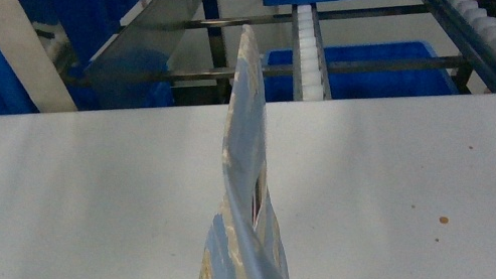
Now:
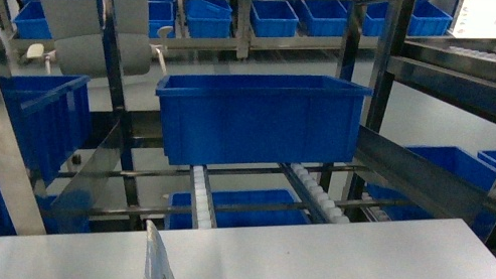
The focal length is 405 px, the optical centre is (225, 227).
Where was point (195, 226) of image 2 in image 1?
[298, 95]
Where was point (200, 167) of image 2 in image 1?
[307, 7]
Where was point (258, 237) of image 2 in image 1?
[411, 116]
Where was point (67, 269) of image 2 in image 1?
[101, 166]
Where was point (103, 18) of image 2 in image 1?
out of view
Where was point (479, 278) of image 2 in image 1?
out of view
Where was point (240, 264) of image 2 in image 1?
[379, 167]
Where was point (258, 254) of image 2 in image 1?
[411, 148]
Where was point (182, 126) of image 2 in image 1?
out of view
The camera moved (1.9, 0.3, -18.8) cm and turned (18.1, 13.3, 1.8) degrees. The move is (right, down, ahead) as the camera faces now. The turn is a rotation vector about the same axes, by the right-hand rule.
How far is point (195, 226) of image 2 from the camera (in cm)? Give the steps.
In image 1: (298, 95)
Lens distortion: small
Corrected for the turn = (298, 95) rotated by (-18.1, -13.3, -1.8) degrees = (199, 228)
Shift in x = 199 - 195 = 4 px, too small to triangulate
Estimated depth ≈ 69.2 cm
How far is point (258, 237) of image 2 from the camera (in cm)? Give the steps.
In image 1: (411, 116)
Lens distortion: small
Corrected for the turn = (411, 116) rotated by (-18.1, -13.3, -1.8) degrees = (300, 246)
Shift in x = 300 - 258 = 42 px
Pixels from centre = 300 - 225 = 75 px
Depth = (focal length · move right - pixels from centre · move ahead) / shift = (405 · 1.9 - 75 · (-18.8)) / 42 = (769.5 - (-1410)) / 42 = 2179.5 / 42 = 51.9 cm
